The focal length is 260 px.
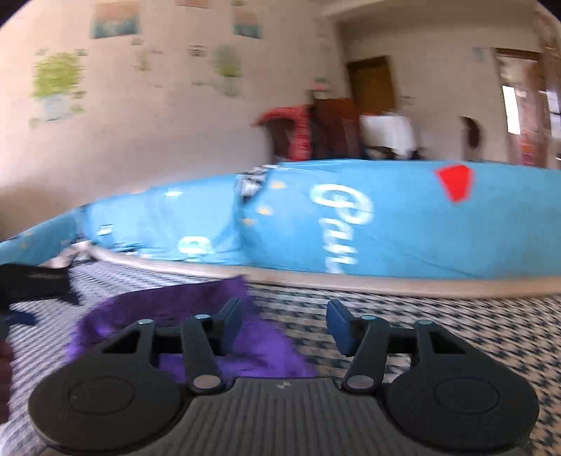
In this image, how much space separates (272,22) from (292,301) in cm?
260.2

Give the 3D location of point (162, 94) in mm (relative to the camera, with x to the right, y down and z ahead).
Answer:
(-735, -914, 1292)

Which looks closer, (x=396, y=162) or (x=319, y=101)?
(x=396, y=162)

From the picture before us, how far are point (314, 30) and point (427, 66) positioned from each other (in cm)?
182.4

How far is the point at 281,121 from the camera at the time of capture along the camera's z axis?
1.540 metres

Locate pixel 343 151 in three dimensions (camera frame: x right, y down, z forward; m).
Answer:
(0.349, -0.523, 1.394)

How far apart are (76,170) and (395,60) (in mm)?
4205

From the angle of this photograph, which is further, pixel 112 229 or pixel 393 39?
pixel 393 39

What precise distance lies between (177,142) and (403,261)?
150.6 centimetres

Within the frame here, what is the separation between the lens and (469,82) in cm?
242.6

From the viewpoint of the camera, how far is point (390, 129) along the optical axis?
61.73 inches

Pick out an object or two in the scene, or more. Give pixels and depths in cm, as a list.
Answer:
- garment [182, 309]: 29.9 cm

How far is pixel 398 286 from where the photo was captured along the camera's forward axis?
327mm

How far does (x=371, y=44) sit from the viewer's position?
3.080 m

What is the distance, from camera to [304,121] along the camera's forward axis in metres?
1.411

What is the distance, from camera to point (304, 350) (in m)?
0.263

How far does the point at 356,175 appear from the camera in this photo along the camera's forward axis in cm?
36.5
